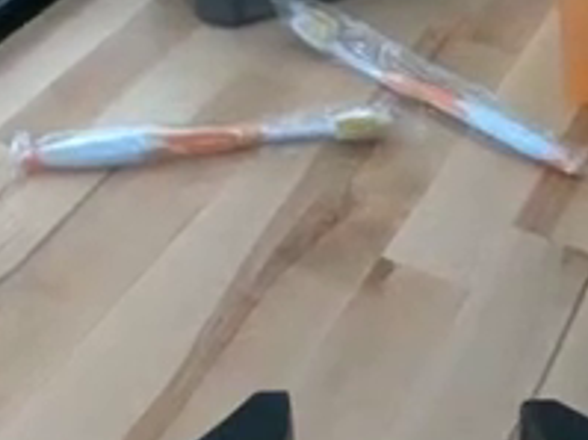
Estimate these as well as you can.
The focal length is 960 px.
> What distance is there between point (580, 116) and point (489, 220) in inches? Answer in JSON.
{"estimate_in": 3.6}
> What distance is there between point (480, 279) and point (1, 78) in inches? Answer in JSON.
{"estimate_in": 11.4}
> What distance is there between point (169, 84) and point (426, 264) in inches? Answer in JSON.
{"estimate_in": 7.4}
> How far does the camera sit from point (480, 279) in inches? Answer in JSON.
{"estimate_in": 16.1}
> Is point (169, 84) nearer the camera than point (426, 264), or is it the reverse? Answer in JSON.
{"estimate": "point (426, 264)"}
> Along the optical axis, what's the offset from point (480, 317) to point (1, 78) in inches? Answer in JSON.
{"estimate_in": 5.6}
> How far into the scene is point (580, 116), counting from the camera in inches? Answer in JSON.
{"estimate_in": 19.1}
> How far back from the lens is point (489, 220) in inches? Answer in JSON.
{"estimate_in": 17.1}
